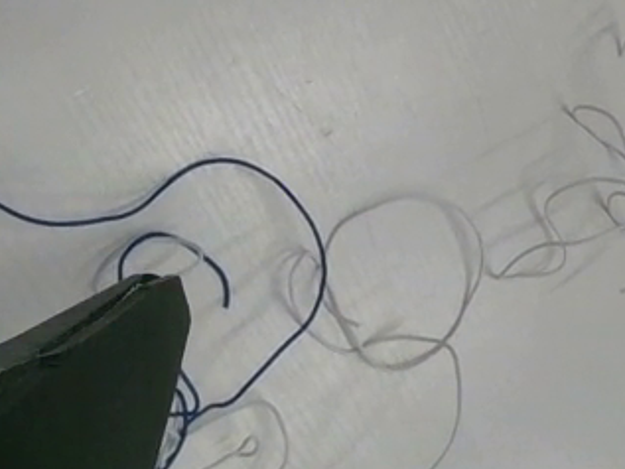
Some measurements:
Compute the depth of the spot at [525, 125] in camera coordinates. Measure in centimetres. Roughly 39 centimetres.
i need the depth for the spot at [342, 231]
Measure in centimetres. It's roughly 37 centimetres from the lens.
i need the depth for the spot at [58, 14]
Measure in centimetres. It's about 32 centimetres away.
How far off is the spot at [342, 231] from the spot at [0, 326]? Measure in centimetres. Somewhere around 13 centimetres.
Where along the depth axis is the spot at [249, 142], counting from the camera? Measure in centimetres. Roughly 35 centimetres from the viewpoint.
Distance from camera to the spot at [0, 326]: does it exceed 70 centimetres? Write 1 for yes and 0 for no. 0
